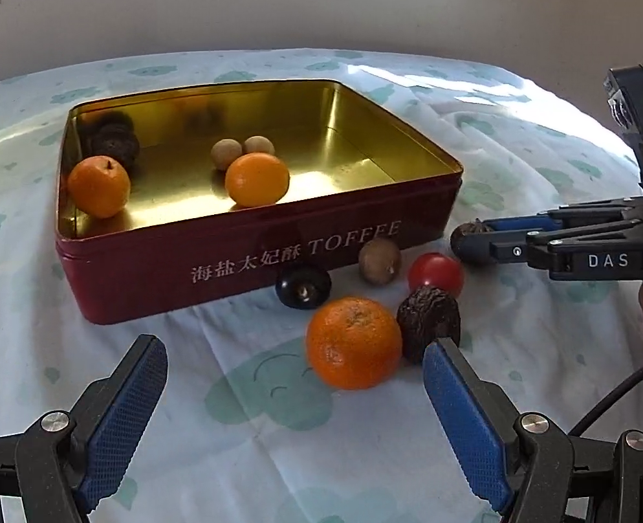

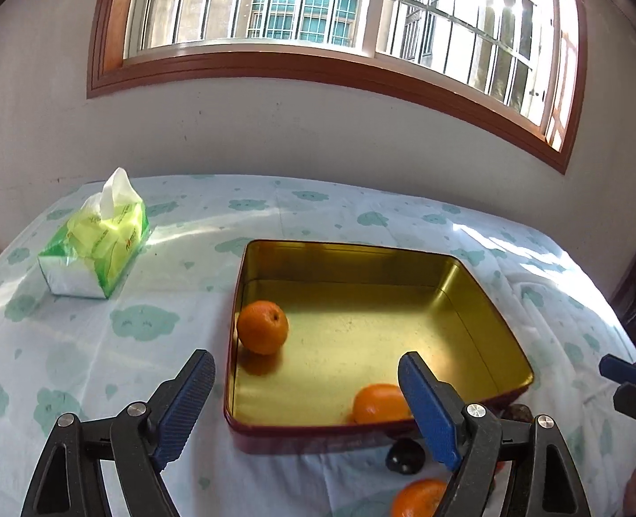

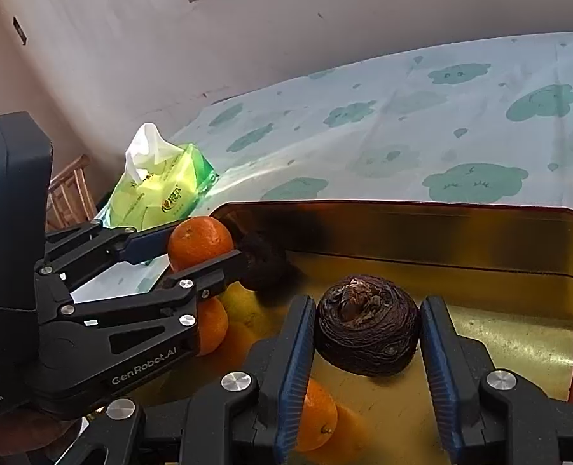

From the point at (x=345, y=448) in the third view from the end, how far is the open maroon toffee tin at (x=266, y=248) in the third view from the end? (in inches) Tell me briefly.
About 3.9 inches.
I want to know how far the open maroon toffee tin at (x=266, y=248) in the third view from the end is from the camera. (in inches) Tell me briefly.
Maybe 7.4 inches.
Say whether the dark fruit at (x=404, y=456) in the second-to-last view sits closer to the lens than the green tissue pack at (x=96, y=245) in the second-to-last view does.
Yes.
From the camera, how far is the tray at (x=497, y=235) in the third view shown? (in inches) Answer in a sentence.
It's about 6.1 inches away.
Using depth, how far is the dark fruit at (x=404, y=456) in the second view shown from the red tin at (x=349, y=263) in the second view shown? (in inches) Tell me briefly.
Estimated: 7.6 inches.
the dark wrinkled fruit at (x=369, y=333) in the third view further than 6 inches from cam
No.
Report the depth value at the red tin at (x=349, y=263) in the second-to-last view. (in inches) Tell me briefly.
Depth: 11.2 inches.
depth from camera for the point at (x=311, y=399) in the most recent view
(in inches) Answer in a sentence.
I'd say 6.2 inches.
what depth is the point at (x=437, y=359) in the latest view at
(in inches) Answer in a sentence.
I'd say 3.4 inches.
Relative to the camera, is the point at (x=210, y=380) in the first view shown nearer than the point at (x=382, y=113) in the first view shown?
Yes.
